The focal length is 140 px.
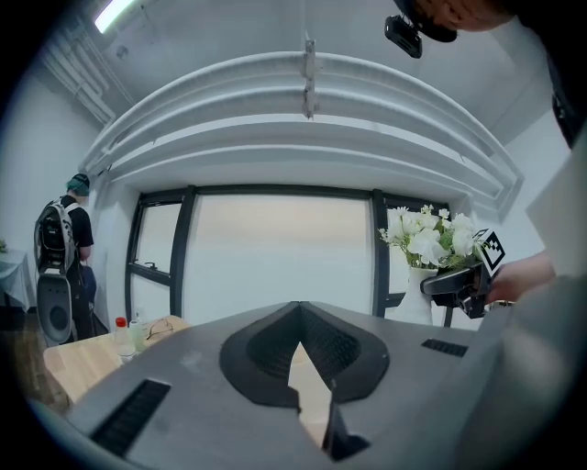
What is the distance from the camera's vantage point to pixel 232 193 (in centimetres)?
111.1

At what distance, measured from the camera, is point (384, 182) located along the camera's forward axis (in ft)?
2.951

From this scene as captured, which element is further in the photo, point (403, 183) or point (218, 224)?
point (218, 224)

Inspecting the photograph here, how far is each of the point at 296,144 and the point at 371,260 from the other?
101.1cm

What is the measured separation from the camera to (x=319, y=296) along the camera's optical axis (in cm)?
95.5

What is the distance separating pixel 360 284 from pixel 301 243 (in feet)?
1.811

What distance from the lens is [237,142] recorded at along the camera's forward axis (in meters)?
0.851

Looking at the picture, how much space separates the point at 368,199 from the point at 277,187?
2.522 ft

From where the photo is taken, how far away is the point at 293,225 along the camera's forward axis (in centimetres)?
106.5

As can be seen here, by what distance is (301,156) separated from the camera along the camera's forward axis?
79.7cm

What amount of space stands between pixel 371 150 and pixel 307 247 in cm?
85.6

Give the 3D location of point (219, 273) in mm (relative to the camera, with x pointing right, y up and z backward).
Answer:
(-602, -300, -997)

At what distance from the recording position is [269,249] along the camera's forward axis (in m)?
1.030

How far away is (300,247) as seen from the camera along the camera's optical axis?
1.030 metres

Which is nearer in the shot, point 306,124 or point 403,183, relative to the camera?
point 306,124

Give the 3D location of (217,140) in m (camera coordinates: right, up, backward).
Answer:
(-0.581, 0.703, -0.837)

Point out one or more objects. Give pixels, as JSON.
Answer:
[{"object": "flowers", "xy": [431, 239]}]

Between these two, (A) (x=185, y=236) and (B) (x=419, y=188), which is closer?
(B) (x=419, y=188)
